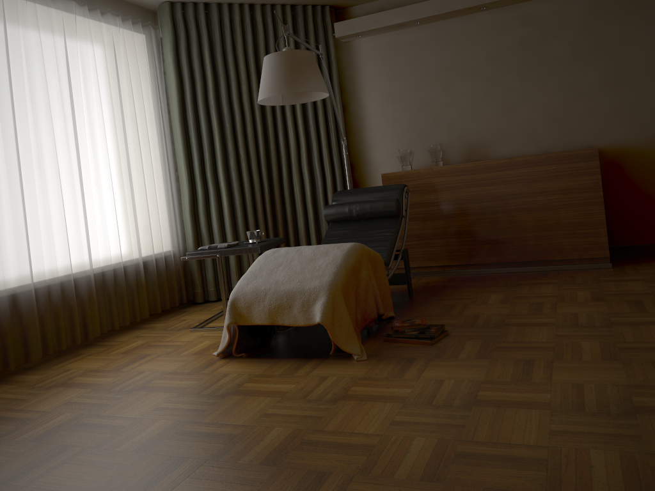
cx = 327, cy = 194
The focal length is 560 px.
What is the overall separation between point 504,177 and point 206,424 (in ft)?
10.1

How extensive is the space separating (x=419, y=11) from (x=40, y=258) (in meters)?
3.46

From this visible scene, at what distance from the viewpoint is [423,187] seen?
466 centimetres

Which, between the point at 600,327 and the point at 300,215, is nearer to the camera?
the point at 600,327

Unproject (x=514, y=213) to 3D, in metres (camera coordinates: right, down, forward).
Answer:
(1.45, 0.14, 4.39)

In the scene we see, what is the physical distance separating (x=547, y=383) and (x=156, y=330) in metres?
2.64

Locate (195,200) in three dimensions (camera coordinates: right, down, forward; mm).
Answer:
(-1097, 48, 4693)

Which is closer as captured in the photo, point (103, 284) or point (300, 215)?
point (103, 284)

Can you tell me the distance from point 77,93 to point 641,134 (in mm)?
4179

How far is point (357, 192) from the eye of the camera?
4.29m

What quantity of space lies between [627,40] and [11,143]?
4416 millimetres

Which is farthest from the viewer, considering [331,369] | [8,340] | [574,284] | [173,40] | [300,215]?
[300,215]

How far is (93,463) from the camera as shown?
6.34ft

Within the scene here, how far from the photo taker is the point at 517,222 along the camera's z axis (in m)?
4.39

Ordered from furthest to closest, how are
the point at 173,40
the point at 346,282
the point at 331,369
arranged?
the point at 173,40, the point at 346,282, the point at 331,369

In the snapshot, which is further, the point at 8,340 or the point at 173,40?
the point at 173,40

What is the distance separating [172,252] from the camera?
14.6 ft

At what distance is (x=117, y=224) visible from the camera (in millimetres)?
3957

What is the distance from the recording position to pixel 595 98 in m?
4.52

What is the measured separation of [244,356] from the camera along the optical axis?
2.98m

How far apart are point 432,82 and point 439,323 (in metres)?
2.53

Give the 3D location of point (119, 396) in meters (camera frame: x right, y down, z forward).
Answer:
(-0.96, 0.93, 2.59)

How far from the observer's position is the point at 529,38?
15.4ft
